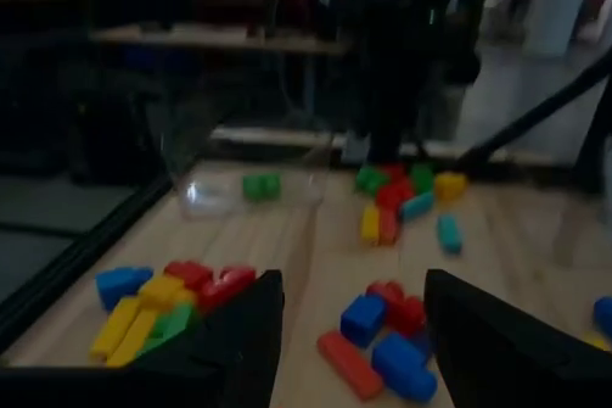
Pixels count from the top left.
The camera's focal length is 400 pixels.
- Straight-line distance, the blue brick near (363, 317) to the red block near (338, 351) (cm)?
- around 4 cm
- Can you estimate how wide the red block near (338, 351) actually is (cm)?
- around 3 cm
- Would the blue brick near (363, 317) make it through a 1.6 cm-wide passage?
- no
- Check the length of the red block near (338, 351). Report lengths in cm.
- around 8 cm
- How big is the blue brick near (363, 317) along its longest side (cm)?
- around 5 cm
